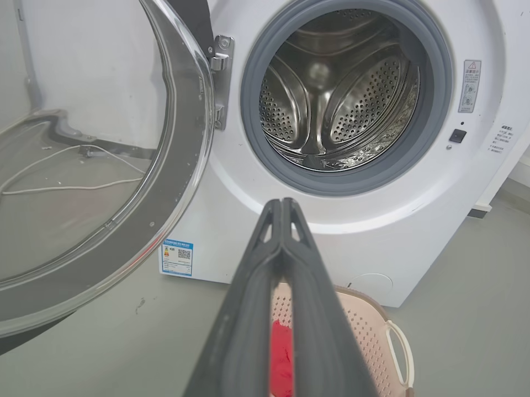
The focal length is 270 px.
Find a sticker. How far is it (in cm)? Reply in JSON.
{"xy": [471, 72], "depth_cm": 41.8}
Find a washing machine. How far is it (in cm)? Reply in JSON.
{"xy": [125, 163], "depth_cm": 29.8}
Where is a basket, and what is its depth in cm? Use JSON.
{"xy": [370, 324], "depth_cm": 55.2}
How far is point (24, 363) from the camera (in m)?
0.467
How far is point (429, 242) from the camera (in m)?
0.584
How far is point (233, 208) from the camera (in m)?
0.538
